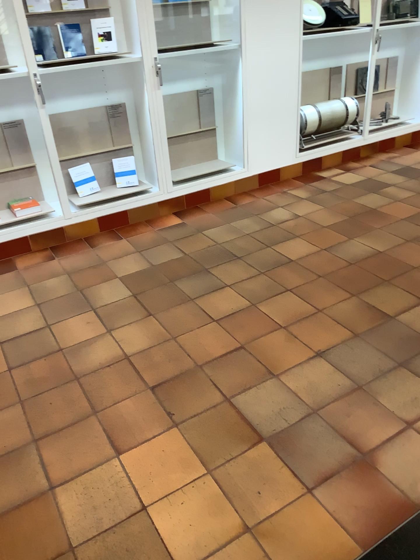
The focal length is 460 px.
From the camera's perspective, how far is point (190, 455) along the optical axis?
1.72 m

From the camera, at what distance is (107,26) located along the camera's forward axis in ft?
10.6

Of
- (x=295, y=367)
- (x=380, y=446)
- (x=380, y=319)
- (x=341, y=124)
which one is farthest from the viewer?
(x=341, y=124)

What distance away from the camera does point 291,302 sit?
255 centimetres

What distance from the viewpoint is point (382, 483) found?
61.7 inches

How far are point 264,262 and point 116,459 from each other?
1608 millimetres

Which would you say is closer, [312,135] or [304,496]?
[304,496]

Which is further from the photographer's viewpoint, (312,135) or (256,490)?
(312,135)

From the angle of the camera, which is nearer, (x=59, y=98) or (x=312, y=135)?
(x=59, y=98)

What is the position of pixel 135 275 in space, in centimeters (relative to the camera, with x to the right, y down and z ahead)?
(-46, 1, 292)

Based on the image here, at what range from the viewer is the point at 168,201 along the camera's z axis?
3.83 metres

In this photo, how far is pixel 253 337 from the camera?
2299 millimetres

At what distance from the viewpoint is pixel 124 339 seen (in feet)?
7.72

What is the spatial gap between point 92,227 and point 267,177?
65.4 inches

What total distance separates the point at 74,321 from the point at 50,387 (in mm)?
507

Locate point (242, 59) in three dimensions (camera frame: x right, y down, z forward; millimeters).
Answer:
(261, -1659, 3590)

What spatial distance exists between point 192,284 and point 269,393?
992 millimetres

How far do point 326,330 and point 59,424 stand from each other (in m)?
1.30

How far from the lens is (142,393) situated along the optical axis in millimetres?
2010

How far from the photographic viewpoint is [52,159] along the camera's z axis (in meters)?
3.16

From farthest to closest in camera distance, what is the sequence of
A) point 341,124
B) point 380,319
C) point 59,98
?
point 341,124 > point 59,98 > point 380,319

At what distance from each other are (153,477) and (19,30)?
2.84 m

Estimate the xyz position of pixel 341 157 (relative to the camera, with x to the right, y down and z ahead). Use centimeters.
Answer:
(132, -116, 465)
